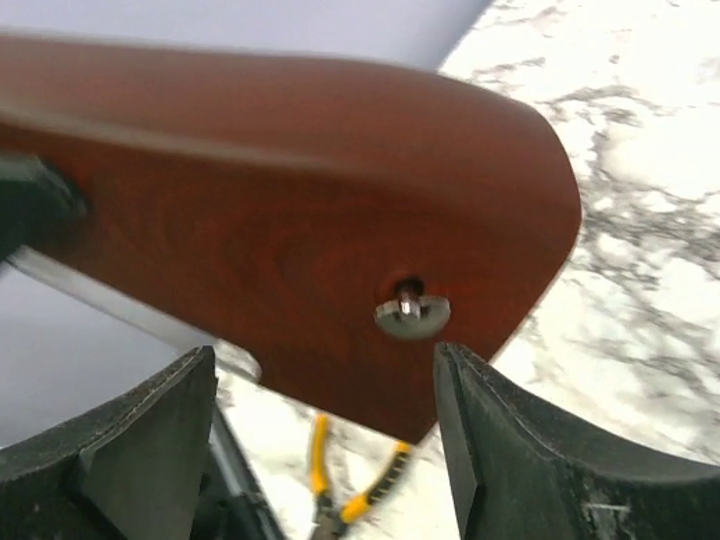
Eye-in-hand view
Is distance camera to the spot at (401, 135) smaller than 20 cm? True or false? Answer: true
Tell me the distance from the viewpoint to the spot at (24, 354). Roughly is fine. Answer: about 67 cm
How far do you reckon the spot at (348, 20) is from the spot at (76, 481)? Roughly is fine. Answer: about 73 cm
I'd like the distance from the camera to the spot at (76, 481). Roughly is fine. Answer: about 7 cm
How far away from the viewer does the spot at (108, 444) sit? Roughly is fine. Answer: about 8 cm
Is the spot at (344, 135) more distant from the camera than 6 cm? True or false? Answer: true
